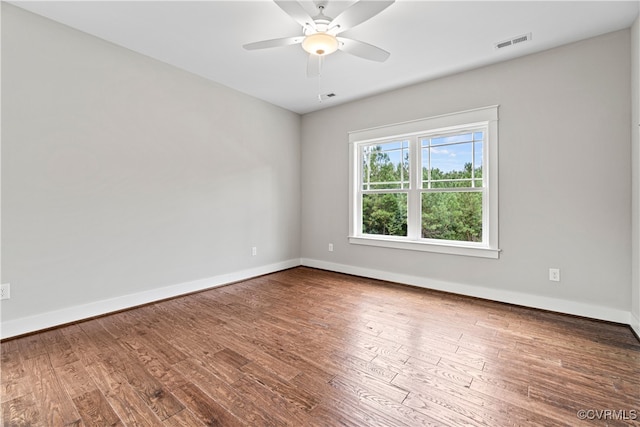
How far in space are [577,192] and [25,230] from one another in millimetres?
5170

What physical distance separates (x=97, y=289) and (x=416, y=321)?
3.20 meters

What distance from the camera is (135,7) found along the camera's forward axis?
2.38m

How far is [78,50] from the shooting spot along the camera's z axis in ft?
8.87

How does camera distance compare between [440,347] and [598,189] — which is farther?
[598,189]

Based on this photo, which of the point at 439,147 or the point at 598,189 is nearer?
the point at 598,189

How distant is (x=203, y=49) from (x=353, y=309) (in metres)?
3.24

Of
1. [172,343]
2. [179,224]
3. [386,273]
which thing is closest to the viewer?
[172,343]

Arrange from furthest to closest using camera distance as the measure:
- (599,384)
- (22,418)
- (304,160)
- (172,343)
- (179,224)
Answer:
1. (304,160)
2. (179,224)
3. (172,343)
4. (599,384)
5. (22,418)

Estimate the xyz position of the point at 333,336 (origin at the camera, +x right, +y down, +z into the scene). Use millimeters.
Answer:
(117, 1064, 2436)

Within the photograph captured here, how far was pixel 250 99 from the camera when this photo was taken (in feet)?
14.2

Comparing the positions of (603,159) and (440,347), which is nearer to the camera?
(440,347)

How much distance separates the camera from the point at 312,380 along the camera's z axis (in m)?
1.81

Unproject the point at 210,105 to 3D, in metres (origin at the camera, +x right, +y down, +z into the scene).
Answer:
(-1.48, -1.46, 3.80)

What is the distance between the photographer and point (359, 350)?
7.22 ft

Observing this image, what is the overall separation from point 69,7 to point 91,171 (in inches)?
55.1

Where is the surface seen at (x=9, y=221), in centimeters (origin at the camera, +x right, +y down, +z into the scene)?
(-259, 7, 235)

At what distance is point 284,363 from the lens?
201 cm

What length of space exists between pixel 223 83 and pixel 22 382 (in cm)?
360

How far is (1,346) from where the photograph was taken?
2.23 m

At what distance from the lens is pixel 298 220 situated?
205 inches

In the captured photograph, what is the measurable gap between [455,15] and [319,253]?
3.73 meters

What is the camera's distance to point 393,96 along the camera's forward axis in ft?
13.5
